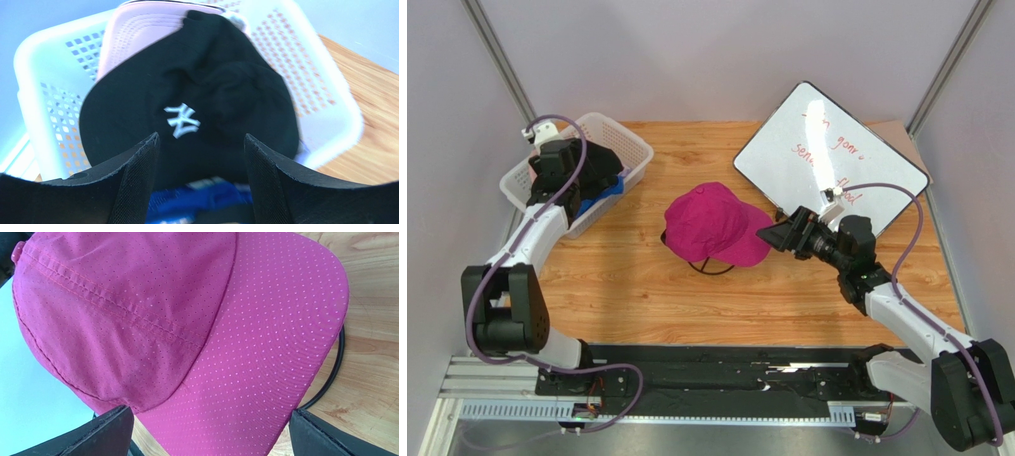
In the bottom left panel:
By how much, and which way, is the magenta hat at (x=159, y=316) off to the side of the gripper? I need it in inches. Answer: 1.1 in to the left
The magenta hat at (x=159, y=316): still ahead of the fingertips after they advance 1.2 in in the direction they face? Reply YES or NO. Answer: YES
